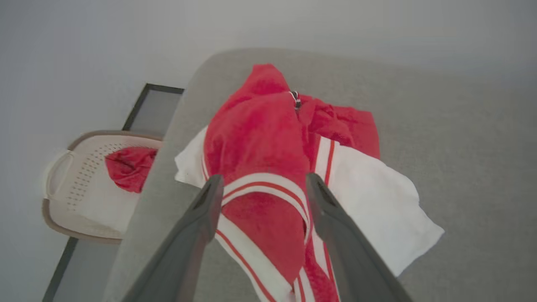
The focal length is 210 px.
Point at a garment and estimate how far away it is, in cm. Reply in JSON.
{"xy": [129, 162], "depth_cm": 53.4}
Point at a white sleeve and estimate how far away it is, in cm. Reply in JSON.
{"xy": [189, 175], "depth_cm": 25.2}
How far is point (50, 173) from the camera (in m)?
0.49
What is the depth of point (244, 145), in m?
0.20
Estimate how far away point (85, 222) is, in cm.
49.8
